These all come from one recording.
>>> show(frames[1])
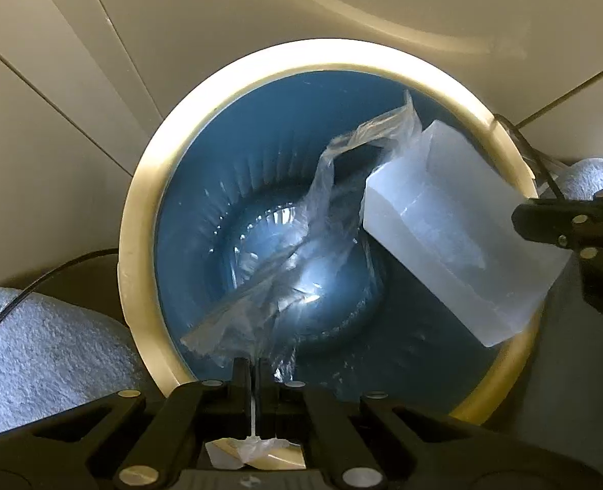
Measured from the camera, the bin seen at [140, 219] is 7.9 inches away.
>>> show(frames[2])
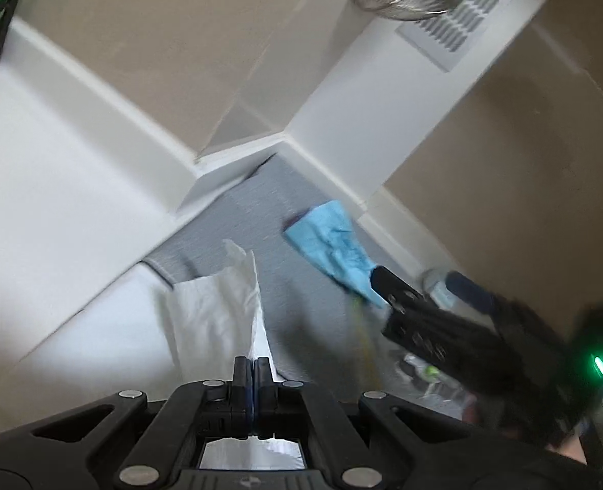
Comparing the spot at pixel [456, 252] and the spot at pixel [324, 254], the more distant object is the spot at pixel [456, 252].
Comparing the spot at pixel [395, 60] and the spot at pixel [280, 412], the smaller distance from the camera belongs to the spot at pixel [280, 412].
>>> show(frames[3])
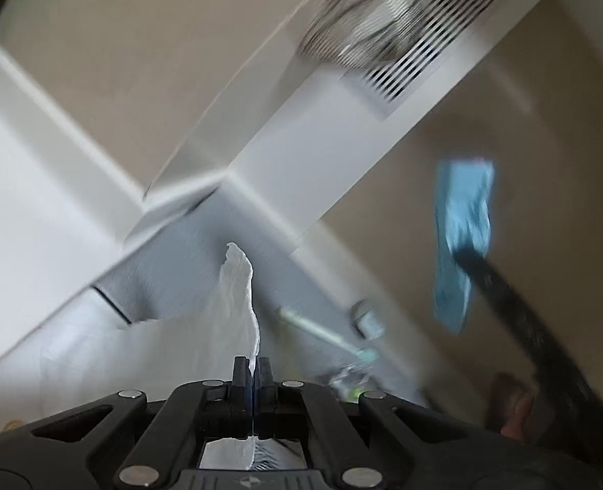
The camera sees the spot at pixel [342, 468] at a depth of 2.3 inches.
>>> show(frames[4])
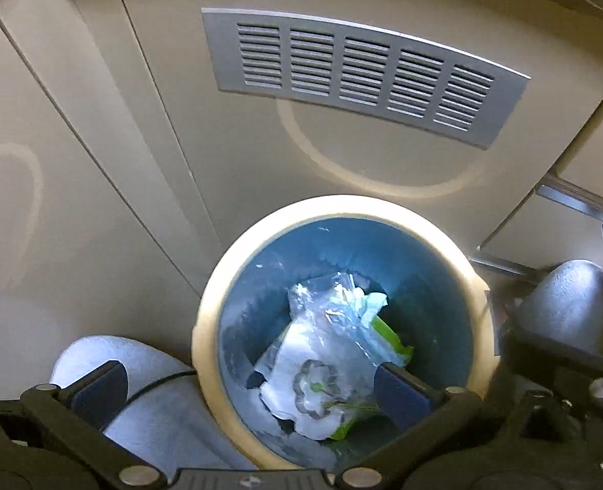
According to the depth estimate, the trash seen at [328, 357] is 20.4 inches from the camera.
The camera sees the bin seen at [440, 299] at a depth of 16.3 inches.
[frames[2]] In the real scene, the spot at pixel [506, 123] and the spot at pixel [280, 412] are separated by 24.2 inches, point to point.
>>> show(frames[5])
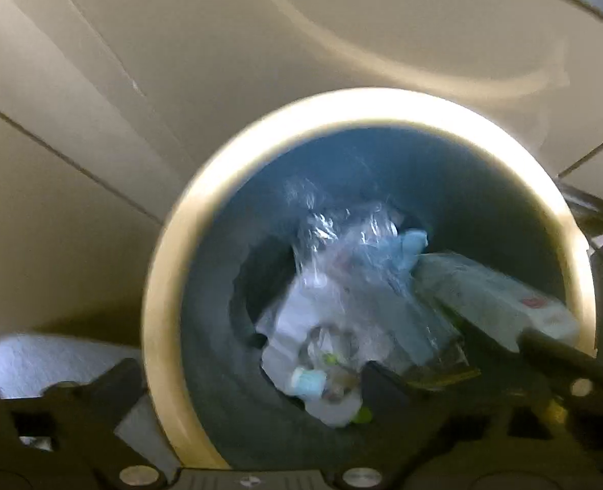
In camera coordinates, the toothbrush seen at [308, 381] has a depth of 16.3 inches.
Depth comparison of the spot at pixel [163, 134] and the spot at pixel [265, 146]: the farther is the spot at pixel [163, 134].
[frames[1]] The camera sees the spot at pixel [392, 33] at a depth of 9.6 inches.
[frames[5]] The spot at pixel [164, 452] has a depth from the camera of 7.0 inches.
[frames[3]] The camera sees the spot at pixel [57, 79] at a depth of 11.9 inches.
